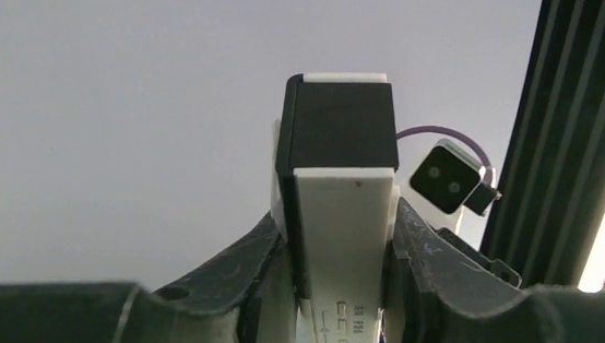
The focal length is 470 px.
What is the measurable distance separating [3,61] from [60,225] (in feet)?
0.861

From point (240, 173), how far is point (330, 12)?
0.997ft

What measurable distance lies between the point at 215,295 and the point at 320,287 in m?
0.051

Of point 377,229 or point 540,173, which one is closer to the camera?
point 377,229

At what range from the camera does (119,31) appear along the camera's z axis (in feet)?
2.209

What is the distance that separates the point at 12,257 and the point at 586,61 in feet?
7.156

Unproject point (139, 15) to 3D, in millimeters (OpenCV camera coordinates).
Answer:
(-227, -218, 670)

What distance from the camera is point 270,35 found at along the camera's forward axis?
720 millimetres

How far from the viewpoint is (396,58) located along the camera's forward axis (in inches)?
30.56

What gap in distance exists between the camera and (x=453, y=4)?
75.2 cm

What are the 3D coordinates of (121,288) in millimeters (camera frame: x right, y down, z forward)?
(-13, 8, 36)

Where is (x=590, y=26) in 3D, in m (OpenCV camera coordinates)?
(1.326, -0.665, 1.991)

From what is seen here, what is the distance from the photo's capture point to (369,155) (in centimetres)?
8.8

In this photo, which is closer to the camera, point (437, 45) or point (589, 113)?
point (437, 45)

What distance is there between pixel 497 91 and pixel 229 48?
497 mm

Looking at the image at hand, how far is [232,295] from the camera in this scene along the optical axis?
0.236 feet

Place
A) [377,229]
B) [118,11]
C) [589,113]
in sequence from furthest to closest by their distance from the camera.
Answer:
[589,113] → [118,11] → [377,229]

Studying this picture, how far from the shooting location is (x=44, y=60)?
669mm

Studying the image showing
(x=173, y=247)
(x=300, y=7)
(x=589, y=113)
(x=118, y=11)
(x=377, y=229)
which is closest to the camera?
(x=377, y=229)

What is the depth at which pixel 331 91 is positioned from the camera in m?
0.098

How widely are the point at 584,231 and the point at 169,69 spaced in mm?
2147

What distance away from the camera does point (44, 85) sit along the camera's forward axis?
68.3 centimetres

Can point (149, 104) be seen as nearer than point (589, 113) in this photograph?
Yes
